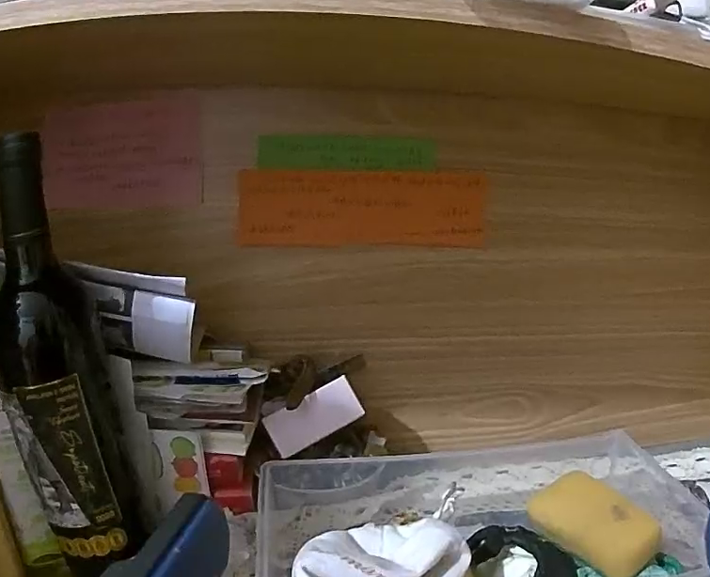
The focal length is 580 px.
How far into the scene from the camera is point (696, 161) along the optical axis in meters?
0.483

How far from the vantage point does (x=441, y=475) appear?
15.10 inches

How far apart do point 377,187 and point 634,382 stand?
0.318 meters

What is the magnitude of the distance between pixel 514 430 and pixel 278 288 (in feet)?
0.839

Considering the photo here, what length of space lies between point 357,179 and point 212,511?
15.18 inches

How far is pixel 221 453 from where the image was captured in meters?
0.384

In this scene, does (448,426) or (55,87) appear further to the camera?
(448,426)

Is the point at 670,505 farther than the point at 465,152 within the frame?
No

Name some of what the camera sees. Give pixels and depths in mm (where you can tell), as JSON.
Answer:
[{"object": "yellow sponge", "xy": [595, 527], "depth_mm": 250}, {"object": "white sock", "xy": [366, 573], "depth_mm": 232}, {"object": "wooden shelf", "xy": [373, 38], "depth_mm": 285}, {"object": "clear plastic bin", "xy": [641, 489]}, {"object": "black band", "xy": [524, 569]}, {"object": "dark wine bottle", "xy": [51, 367], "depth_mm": 282}]

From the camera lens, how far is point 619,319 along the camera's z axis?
50.9 centimetres

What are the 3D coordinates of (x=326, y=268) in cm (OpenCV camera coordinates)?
(-2.4, -1.7, 47.9)

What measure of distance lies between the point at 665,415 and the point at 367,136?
0.412 m

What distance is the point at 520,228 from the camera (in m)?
0.485

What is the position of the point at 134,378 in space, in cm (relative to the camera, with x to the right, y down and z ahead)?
(-15.1, 5.7, 36.9)

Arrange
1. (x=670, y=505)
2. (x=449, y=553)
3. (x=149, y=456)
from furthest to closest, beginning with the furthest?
(x=149, y=456), (x=670, y=505), (x=449, y=553)

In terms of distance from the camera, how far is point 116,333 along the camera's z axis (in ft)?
1.143

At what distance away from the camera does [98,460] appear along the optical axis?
0.978 ft

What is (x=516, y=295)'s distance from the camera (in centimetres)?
49.7
